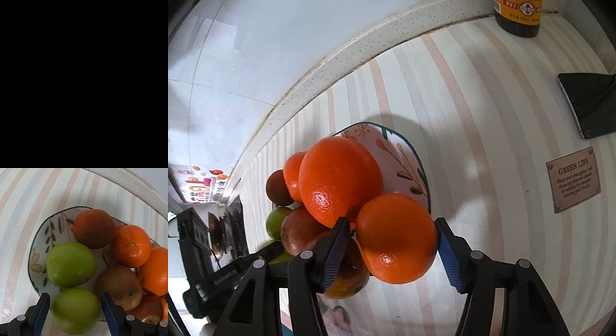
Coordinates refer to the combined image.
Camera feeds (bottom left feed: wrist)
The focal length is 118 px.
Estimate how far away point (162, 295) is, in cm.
15.4
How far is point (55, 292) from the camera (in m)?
0.156
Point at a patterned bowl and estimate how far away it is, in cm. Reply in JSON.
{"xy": [43, 240], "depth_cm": 14.6}
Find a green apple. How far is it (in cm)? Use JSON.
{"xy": [71, 264], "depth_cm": 11.7}
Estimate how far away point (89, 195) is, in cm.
18.8
